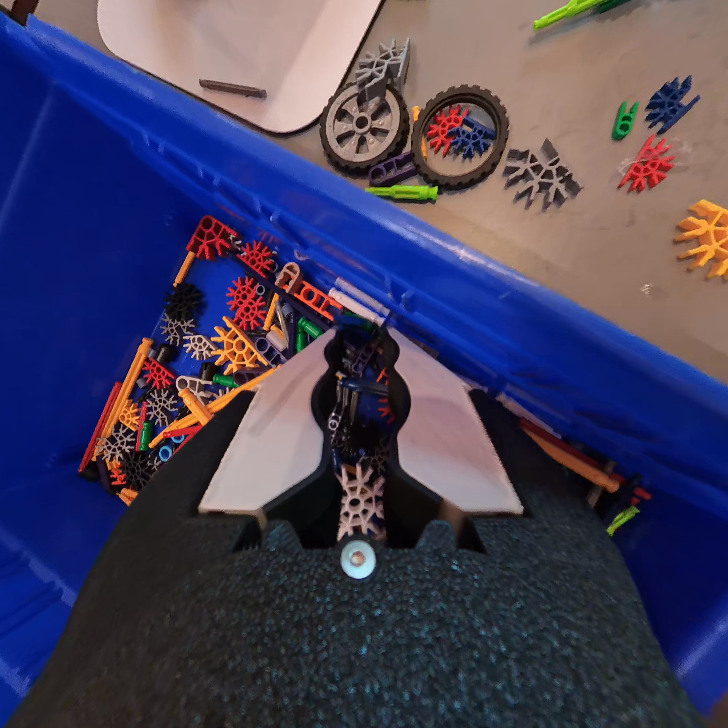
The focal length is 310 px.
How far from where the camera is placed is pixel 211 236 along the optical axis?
0.563ft

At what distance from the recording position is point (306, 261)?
13.6 centimetres

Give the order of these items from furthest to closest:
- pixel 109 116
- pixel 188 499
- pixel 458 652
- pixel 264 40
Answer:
pixel 264 40 > pixel 109 116 > pixel 188 499 > pixel 458 652

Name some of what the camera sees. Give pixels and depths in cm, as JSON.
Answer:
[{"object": "grey-hubbed wheel", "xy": [360, 128], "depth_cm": 16.2}, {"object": "blue bin", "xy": [453, 283], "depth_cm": 6.5}, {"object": "pale snowflake connector", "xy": [360, 500], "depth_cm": 15.4}, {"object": "white board", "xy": [236, 47], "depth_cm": 17.0}, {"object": "black tyre", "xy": [458, 138], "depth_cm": 14.7}]

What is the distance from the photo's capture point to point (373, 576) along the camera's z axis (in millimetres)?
49

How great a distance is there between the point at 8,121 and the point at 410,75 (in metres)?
0.165

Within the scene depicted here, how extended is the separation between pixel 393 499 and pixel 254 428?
40 mm

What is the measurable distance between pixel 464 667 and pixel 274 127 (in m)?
0.221

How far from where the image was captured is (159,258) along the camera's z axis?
16.7 centimetres

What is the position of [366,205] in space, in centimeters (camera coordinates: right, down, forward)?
(0.0, -3.1, 6.0)

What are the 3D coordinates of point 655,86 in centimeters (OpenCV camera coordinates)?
(12.9, -12.3, 13.5)

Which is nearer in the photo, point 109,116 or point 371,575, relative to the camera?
point 371,575

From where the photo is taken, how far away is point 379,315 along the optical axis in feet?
0.500

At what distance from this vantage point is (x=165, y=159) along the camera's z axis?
11.2 cm

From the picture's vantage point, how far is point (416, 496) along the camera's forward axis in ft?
0.222

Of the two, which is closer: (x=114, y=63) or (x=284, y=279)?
(x=114, y=63)

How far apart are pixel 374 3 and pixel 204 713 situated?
0.836ft

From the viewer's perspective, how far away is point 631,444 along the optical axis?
0.307 ft
